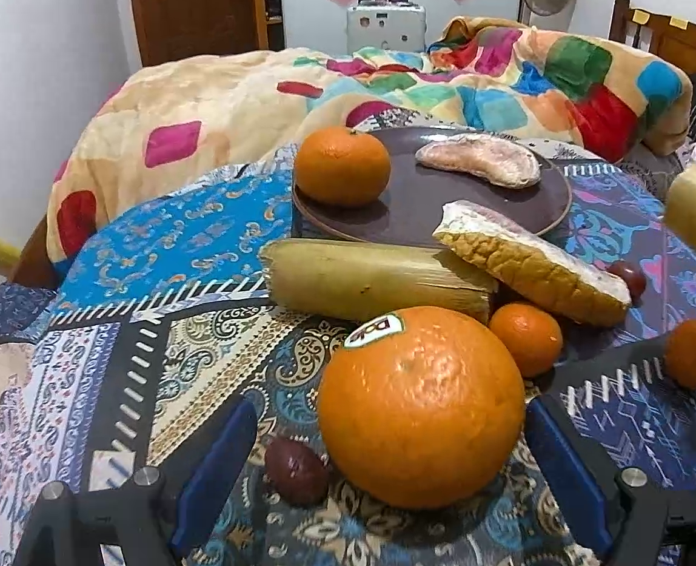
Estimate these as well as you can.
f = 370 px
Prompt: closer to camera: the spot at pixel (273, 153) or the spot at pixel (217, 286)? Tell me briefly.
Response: That's the spot at pixel (217, 286).

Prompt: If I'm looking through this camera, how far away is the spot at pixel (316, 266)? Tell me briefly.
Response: It's about 0.168 meters away.

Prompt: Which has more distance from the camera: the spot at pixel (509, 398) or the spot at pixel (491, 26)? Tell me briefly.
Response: That's the spot at pixel (491, 26).

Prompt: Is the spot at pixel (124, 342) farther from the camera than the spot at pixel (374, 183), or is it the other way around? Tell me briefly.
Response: The spot at pixel (374, 183), by depth.

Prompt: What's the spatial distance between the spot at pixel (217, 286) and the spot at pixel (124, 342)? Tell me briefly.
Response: Around 0.067 meters, point to point.

